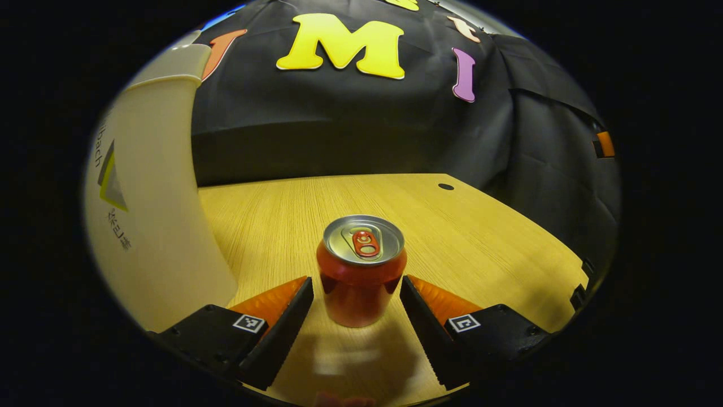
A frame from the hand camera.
Q1. depth of the wooden table near 480,237
Round it.
A1. 0.29 m

Q2. Depth-wise, which is further back, point 282,226 or the red pop can near 361,271?
A2. point 282,226

Q3. From where this photo was taken, how far away is point 270,246? Round it.
A3. 0.24 m

Q4. Compute the depth of point 499,166 in camera coordinates. Round it.
A4. 0.63 m

Q5. is point 232,178 more distant from the lens than point 360,277
Return a boolean.
A5. true

Q6. Find the depth of point 232,143. Round it.
A6. 0.34 m

Q7. At what distance from the camera does point 330,148 appear? Round it.
A7. 0.45 m

